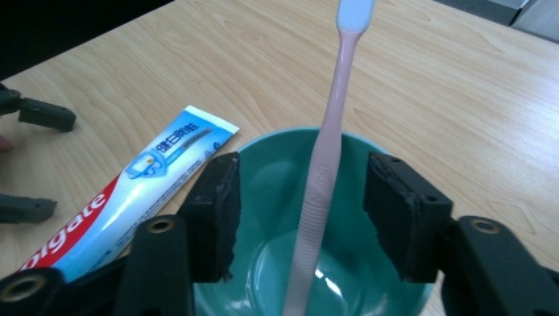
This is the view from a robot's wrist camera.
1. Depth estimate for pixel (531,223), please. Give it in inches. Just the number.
7.6
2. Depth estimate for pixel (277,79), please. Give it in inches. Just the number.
11.6
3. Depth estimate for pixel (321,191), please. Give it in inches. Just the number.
3.8
